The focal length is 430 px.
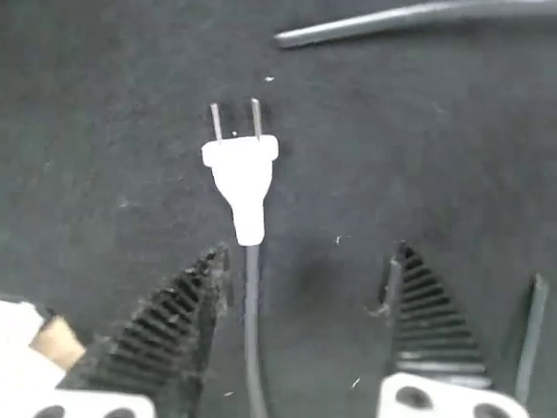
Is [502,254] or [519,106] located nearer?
[519,106]

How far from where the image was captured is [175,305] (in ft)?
0.332

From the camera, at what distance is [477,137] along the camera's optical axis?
0.149 metres

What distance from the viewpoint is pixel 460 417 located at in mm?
73

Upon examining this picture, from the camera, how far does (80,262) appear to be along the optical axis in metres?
0.163

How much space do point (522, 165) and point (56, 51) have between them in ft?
0.517

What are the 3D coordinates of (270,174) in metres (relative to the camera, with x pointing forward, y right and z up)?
(0.144, -0.003, 0.011)

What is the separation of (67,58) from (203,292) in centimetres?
8.4

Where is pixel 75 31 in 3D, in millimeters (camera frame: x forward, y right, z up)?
(126, -60, 53)

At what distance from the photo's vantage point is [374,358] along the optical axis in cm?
19.5

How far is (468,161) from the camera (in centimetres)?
15.3

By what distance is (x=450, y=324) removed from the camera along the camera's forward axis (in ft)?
0.305

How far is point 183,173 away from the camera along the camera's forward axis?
5.86 inches

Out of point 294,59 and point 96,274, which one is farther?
point 96,274

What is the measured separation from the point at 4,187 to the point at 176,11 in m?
0.085

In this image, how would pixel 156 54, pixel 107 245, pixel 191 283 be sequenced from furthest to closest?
1. pixel 107 245
2. pixel 156 54
3. pixel 191 283

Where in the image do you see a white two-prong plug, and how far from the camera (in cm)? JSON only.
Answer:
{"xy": [241, 173], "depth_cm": 13.7}

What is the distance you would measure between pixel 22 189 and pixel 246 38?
0.303ft
